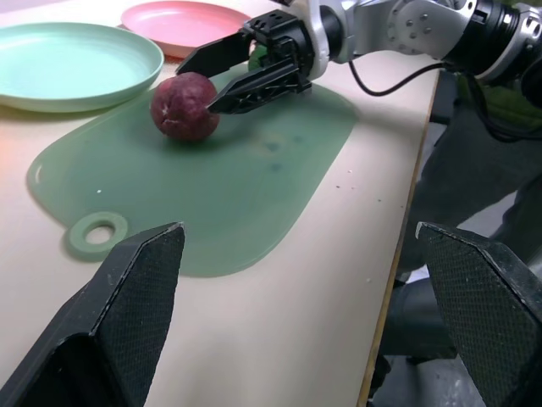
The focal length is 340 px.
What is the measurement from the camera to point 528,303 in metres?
0.061

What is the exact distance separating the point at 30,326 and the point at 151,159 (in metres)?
0.145

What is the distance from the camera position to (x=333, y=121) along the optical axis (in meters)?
0.357

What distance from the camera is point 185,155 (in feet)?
0.921

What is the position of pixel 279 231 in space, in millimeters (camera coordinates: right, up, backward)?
(5, -18, -237)

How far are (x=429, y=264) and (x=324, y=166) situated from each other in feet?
0.687

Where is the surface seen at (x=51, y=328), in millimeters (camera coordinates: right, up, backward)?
(-39, -22, -58)

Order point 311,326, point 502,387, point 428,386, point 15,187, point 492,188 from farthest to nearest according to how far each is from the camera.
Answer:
point 428,386, point 492,188, point 15,187, point 311,326, point 502,387

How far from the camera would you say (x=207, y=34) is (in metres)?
0.489

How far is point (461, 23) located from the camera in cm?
28.0

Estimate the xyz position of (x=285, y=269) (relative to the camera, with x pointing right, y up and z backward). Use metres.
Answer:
(0.009, -0.041, -0.215)

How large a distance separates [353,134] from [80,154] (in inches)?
9.96

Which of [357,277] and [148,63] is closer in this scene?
[357,277]

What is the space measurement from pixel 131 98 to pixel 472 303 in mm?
345

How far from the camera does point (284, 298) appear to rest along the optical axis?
0.200m

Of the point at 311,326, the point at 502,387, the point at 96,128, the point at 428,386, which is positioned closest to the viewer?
the point at 502,387

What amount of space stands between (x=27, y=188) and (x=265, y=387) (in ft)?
0.693

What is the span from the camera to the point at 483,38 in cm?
28.3

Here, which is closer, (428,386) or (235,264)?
(235,264)

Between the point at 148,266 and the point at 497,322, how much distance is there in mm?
75

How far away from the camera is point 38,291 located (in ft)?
0.602

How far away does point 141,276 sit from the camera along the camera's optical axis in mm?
72

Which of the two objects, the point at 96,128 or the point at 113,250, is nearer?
the point at 113,250
